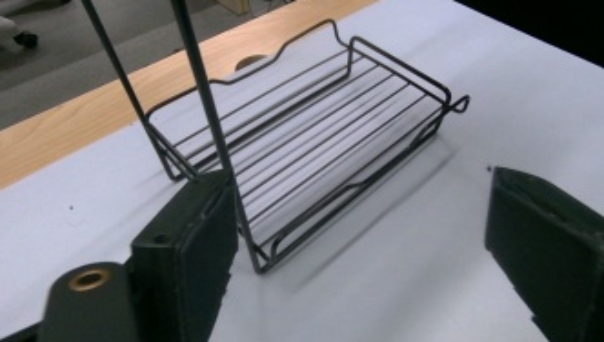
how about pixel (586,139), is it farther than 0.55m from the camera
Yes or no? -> no
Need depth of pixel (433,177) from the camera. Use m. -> 0.308m
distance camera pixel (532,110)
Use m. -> 0.357m
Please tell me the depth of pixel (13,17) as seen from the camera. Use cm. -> 163.8cm
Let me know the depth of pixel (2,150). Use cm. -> 35.7cm
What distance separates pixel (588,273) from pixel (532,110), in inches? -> 13.5in
